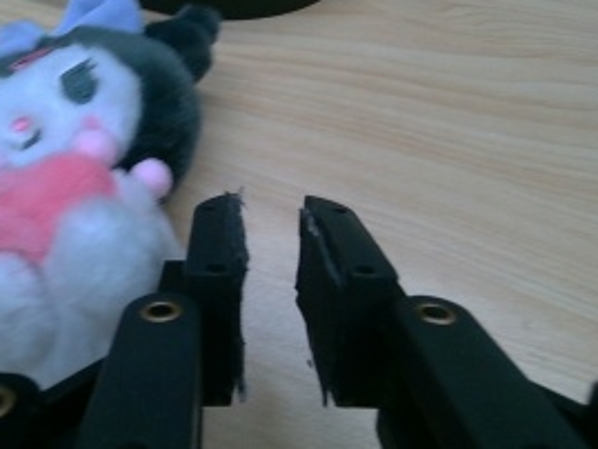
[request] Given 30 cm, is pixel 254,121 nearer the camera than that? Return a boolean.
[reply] True
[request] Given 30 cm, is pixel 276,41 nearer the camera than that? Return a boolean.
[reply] True
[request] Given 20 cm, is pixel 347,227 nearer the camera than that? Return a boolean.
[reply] True
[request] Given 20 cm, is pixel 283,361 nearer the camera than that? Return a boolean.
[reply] True
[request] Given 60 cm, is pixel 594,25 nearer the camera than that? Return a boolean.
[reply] True
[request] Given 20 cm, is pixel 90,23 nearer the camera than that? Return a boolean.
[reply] True
